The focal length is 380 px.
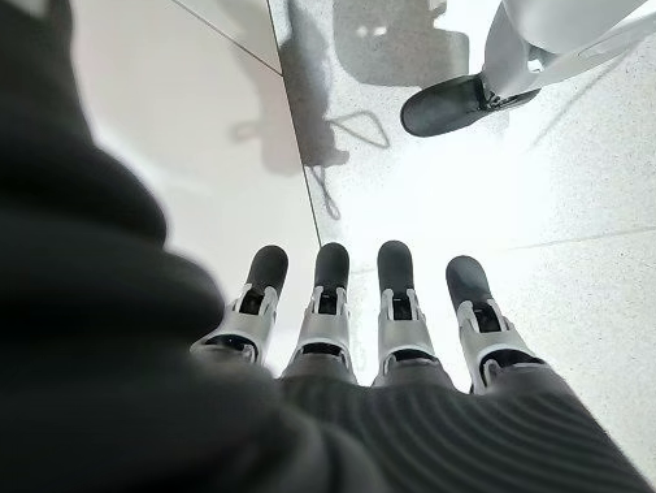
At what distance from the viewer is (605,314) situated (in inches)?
20.71

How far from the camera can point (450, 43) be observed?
0.501 meters

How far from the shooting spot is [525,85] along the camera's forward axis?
13.52 inches

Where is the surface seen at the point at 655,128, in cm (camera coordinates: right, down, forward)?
(40.2, -14.5, 47.5)

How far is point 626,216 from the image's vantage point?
500 millimetres

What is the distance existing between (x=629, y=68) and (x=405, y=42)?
10.66 inches

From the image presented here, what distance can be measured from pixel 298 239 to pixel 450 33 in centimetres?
32.8

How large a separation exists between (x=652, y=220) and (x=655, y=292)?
97mm

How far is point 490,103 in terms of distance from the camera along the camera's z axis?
1.521ft

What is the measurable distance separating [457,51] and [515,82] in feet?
0.622

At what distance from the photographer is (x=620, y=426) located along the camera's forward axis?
21.40 inches

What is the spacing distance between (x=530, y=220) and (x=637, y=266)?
15.0cm

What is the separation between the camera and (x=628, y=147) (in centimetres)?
48.5

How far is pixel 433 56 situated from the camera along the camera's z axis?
1.662 feet

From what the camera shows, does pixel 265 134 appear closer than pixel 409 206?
Yes

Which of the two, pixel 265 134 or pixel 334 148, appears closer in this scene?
pixel 265 134

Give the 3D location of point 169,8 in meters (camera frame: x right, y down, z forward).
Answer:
(-0.102, -0.153, 0.254)

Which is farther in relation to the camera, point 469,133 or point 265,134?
point 469,133

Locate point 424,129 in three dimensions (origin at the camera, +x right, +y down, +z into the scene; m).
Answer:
(0.124, -0.151, 0.506)

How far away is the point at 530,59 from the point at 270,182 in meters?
0.242

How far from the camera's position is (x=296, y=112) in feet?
1.805
